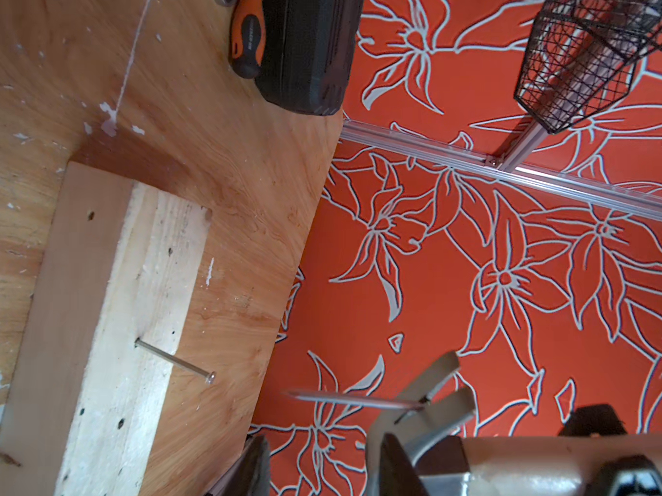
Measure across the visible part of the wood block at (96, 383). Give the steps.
Real size: about 8.6 cm
Opposite edges: (17, 363), (163, 400)
Size in pixels = sqrt((163 - 17)^2 + (400 - 363)^2) = 151 px
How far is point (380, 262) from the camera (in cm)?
79.1
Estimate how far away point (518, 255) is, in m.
0.760
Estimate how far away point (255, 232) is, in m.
0.423
